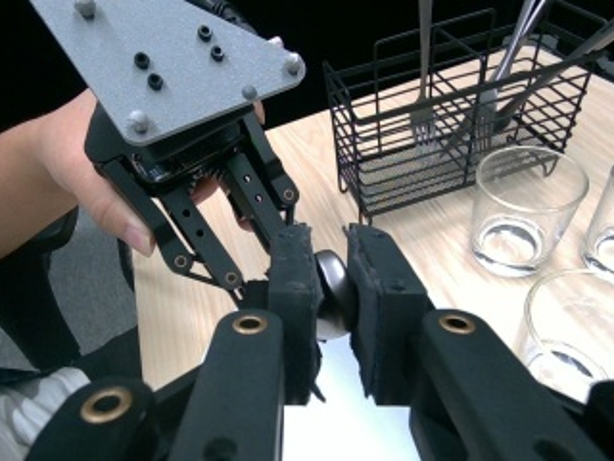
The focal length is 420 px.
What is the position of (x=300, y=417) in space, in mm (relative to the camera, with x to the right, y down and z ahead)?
(-5, 132, 294)

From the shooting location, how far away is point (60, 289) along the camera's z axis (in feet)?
4.11

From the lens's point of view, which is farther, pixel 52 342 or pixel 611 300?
pixel 52 342

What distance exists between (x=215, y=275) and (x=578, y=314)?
0.818 feet

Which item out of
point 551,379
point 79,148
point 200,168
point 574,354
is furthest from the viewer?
point 574,354

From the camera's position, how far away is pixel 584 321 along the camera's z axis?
11.34 inches

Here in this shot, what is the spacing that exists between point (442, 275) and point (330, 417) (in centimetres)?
15.4

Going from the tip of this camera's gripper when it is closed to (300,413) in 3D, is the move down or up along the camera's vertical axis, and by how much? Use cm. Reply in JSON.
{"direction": "down", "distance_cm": 12.4}

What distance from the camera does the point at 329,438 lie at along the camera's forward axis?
0.929 feet

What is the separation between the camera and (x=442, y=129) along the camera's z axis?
42.7 centimetres

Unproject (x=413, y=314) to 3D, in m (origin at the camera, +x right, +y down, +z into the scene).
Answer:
(0.020, 0.016, 0.078)

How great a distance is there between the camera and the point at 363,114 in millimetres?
553

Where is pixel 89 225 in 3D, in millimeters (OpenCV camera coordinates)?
(-771, -16, 1441)

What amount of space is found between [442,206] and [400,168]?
70mm

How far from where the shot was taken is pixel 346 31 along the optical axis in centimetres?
73.5

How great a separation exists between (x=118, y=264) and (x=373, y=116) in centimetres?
119.3

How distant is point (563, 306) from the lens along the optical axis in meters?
0.28

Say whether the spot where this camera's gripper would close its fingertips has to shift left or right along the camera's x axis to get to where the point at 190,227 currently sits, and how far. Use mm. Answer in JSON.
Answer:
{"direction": "left", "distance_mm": 54}

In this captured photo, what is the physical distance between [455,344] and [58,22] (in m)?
0.13

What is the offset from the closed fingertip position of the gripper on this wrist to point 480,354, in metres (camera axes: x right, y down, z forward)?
(0.022, 0.012, -0.049)

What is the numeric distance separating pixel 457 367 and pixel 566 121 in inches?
20.69

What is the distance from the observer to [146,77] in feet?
0.39

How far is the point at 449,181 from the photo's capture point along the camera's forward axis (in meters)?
0.44

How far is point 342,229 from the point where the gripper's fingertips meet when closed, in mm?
307

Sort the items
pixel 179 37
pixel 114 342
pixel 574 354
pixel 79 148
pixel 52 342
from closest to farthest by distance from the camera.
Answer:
pixel 179 37 < pixel 79 148 < pixel 574 354 < pixel 114 342 < pixel 52 342

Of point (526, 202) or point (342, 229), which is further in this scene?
point (342, 229)

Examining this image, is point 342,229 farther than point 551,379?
Yes
